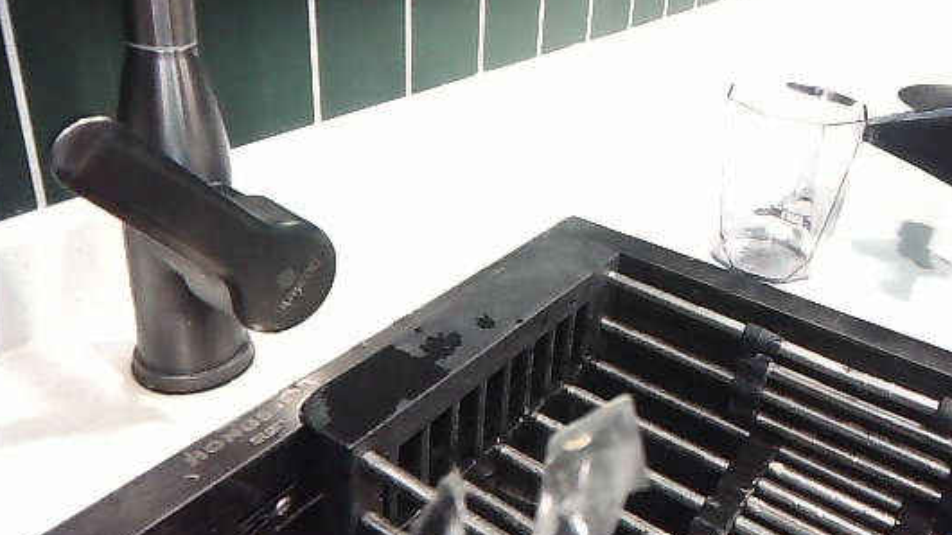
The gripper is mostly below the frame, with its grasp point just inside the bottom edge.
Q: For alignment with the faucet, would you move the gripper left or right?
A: Left
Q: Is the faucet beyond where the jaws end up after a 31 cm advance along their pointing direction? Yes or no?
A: No
